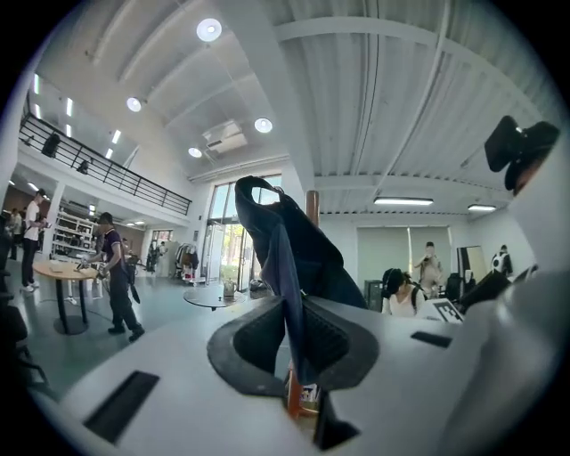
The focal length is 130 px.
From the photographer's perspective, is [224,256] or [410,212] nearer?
[410,212]

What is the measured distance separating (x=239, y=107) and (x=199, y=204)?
14.871 feet

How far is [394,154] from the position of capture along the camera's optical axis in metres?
1.465

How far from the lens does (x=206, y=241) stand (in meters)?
5.439

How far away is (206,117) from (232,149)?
5.273ft

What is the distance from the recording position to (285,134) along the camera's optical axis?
1169 mm

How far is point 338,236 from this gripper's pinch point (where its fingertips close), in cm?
415.3

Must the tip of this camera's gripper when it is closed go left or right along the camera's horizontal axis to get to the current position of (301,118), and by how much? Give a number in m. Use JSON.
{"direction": "right", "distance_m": 0.113}

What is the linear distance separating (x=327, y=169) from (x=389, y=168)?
929mm

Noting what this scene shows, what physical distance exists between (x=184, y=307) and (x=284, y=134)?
4.515 m

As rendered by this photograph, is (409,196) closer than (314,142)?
No

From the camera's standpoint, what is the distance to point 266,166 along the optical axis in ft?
16.945

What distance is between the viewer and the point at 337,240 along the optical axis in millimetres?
3947

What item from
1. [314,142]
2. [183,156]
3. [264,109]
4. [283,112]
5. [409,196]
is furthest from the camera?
[183,156]

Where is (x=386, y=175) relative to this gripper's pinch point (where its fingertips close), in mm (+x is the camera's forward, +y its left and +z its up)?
(1498, -1392, 830)

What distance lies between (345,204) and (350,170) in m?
1.432

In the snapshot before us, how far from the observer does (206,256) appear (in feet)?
17.311

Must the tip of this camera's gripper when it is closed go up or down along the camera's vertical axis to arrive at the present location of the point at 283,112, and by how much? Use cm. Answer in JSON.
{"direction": "up", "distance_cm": 104.6}

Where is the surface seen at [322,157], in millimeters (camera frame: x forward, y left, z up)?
(1756, -492, 1026)

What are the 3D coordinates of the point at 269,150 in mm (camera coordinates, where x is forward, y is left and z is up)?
(4838, 744, 3118)

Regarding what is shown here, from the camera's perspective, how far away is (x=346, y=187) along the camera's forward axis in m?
2.092

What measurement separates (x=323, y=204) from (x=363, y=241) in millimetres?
1794

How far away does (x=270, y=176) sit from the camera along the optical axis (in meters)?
5.442

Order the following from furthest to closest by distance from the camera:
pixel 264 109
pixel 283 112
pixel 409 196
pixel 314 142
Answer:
pixel 264 109, pixel 409 196, pixel 314 142, pixel 283 112

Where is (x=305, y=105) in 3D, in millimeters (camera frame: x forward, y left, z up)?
(1020, -169, 1189)

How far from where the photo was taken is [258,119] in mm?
3418
